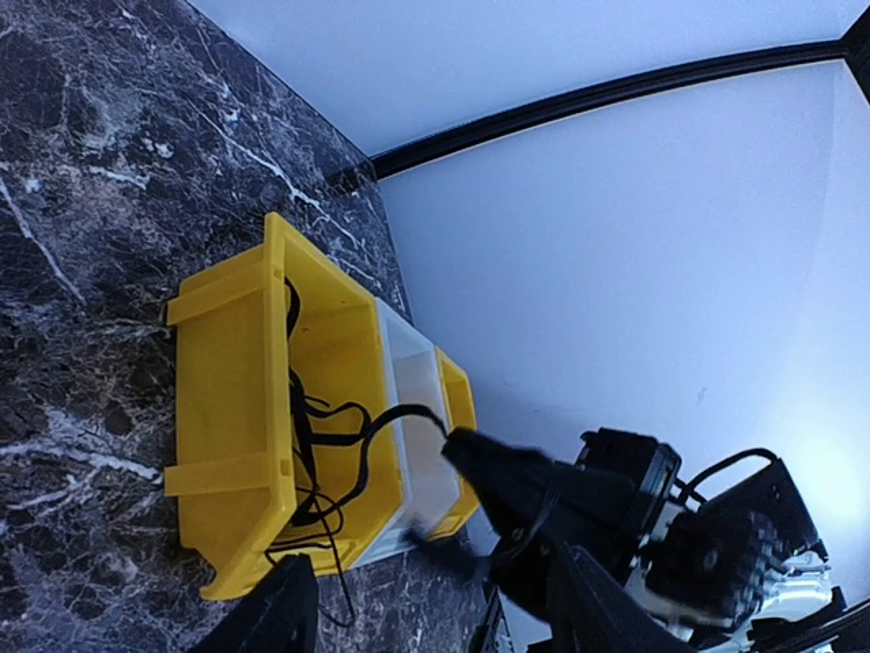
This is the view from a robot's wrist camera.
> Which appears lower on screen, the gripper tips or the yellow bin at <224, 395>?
The gripper tips are lower in the photo.
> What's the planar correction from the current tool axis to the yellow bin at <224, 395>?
The gripper should go 3.7 inches left and 0.9 inches down.
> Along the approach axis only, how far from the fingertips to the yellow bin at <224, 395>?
It's 4.3 inches.
